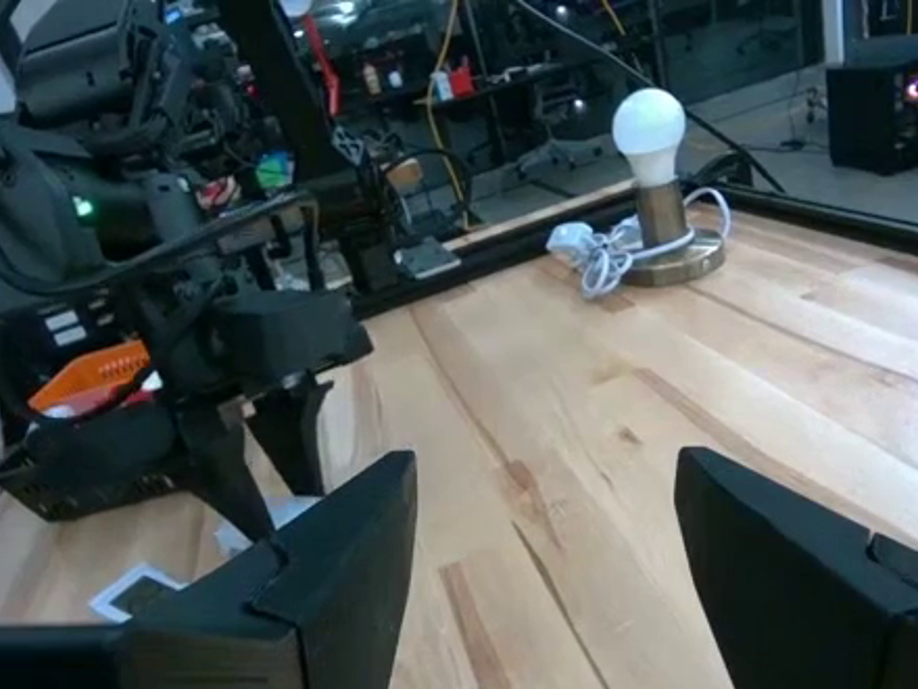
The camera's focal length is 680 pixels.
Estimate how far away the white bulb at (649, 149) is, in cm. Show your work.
Real size ≈ 8.1 cm
Edges: (649, 88), (649, 186)
Apparent size = 186 - 88 = 98 px
Distance = focal length · real size / apparent size = 680 · 8.1 / 98 = 56.2 cm
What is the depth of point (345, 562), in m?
0.072
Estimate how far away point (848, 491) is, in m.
0.310
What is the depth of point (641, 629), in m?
0.274
